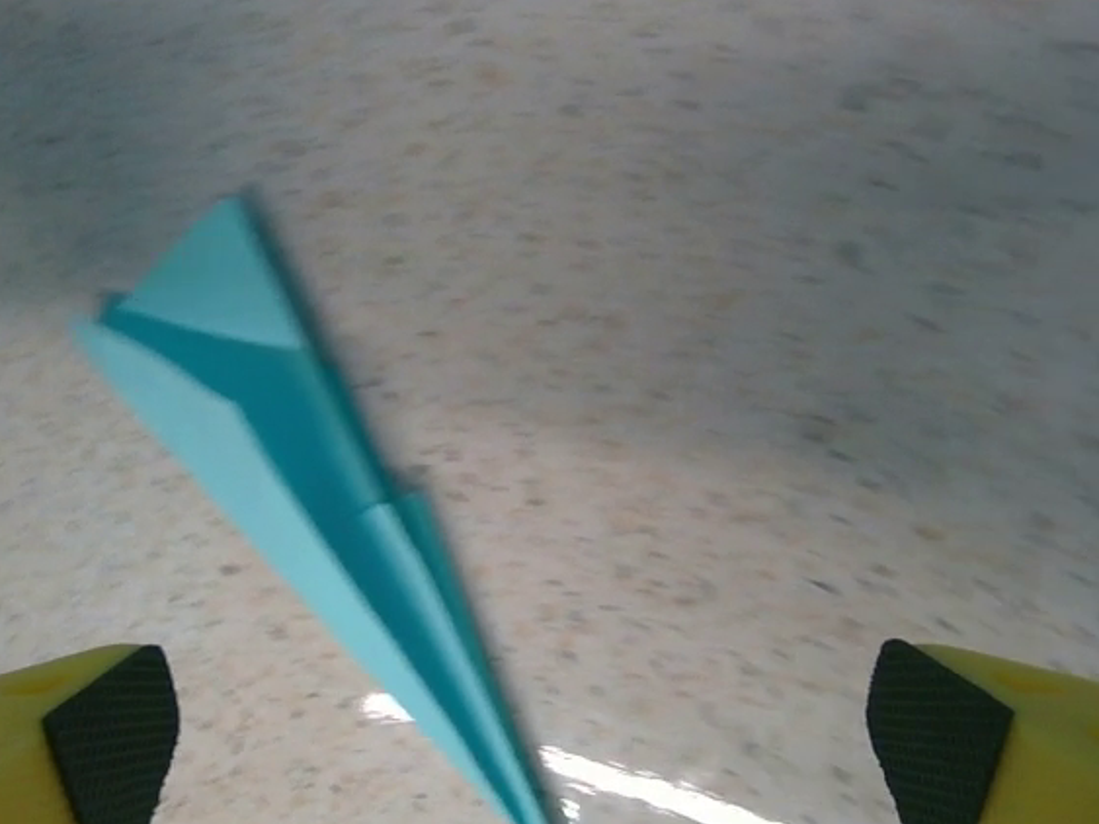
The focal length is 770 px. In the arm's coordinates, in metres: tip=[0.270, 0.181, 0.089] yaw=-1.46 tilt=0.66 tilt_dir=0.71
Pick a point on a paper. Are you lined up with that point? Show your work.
Paper: at (211, 352)
Where the gripper would land if lowered straight down: (671, 582)
Gap right in the picture ≈ -0.129 m
Gap up in the picture ≈ 0.059 m
Picture right, in the arm's axes = (cos(yaw), sin(yaw)) = (cos(-1.46), sin(-1.46)) = (0.111, -0.994)
Picture up, in the arm's axes = (-sin(yaw), cos(yaw)) = (0.994, 0.111)
Move = gap right × picture right + gap up × picture up = -0.129 × (0.111, -0.994) + 0.059 × (0.994, 0.111) = (0.044, 0.135) m
Goal = tip + move = (0.270, 0.181) + (0.044, 0.135) = (0.314, 0.316) m
Length of the move = √(0.044² + 0.135²) = 0.142 m
Lined up (within 0.02 m)? 0.142 ≥ 0.02, so no
